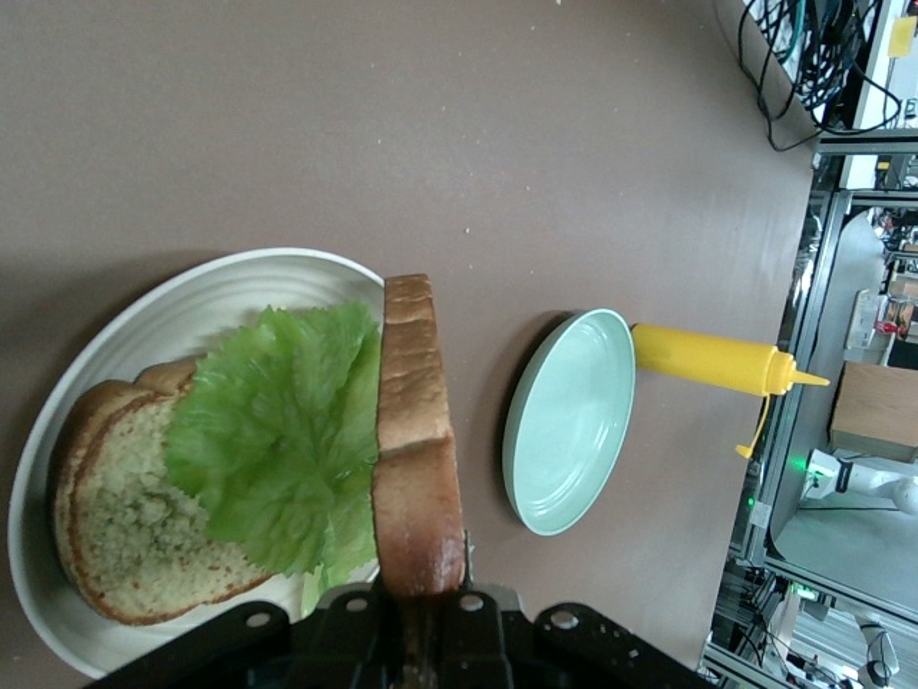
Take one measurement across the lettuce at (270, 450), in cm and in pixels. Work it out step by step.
Physical size ≈ 11.3 cm
Opposite edges: (268, 569), (274, 311)
Size in the image = √((274 - 268)² + (569 - 311)²) = 258 px
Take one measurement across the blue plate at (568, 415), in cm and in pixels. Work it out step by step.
Physical size ≈ 19.9 cm
Opposite edges: (536, 533), (597, 310)
Size in the image = √((597 - 536)² + (533 - 310)²) = 231 px
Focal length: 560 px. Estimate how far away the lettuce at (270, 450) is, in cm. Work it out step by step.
Distance = focal length × physical size / size in the image = 560 × 11.3 / 258 = 24.5 cm
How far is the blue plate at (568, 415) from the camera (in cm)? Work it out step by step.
Distance = focal length × physical size / size in the image = 560 × 19.9 / 231 = 48.2 cm
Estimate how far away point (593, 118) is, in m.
0.453
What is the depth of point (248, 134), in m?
0.238
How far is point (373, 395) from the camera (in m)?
0.263
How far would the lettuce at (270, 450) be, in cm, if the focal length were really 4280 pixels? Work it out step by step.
Distance = focal length × physical size / size in the image = 4280 × 11.3 / 258 = 187.5 cm
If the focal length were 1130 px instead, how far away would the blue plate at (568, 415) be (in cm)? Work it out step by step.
Distance = focal length × physical size / size in the image = 1130 × 19.9 / 231 = 97.3 cm
